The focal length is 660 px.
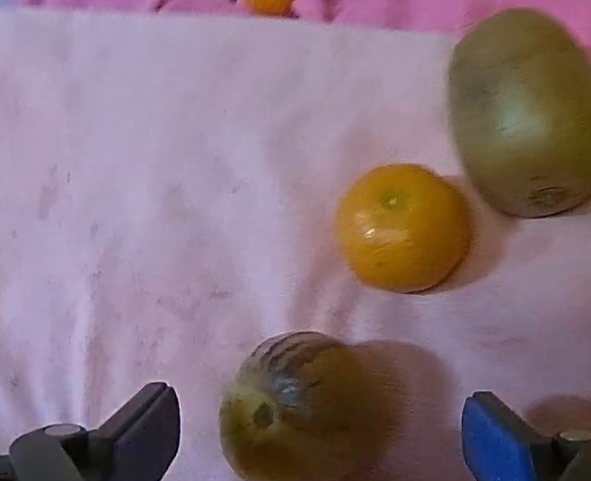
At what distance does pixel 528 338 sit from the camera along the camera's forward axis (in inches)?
7.52

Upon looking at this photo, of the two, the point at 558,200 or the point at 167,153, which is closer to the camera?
the point at 558,200

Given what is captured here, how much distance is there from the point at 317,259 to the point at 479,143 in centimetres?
6.4

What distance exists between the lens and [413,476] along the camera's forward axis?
0.586ft

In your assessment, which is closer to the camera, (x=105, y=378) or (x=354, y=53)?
(x=105, y=378)

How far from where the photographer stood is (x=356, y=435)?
0.168 metres

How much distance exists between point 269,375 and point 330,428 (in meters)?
0.021

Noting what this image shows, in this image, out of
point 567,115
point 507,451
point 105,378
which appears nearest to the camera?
point 507,451

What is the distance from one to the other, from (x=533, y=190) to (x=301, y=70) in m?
0.111

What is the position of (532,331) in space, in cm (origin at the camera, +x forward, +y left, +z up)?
(19.1, -7.0, -2.7)

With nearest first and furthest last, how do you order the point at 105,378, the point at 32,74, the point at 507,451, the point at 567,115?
the point at 507,451, the point at 567,115, the point at 105,378, the point at 32,74

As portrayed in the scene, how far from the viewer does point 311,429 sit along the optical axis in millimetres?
166

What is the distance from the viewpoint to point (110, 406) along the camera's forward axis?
0.214 m

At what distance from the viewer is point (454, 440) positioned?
0.592 ft

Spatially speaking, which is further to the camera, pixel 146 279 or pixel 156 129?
pixel 156 129

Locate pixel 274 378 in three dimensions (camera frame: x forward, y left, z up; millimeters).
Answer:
(173, 6, -36)

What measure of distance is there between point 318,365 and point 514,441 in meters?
0.074

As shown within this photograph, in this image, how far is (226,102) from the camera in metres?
0.267

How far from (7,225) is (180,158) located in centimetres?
8.0

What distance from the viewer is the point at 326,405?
0.167m

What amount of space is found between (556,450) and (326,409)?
79mm

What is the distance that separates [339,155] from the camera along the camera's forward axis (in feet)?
0.783

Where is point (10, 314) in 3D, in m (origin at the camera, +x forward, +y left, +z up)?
(0.244, 0.110, -0.028)
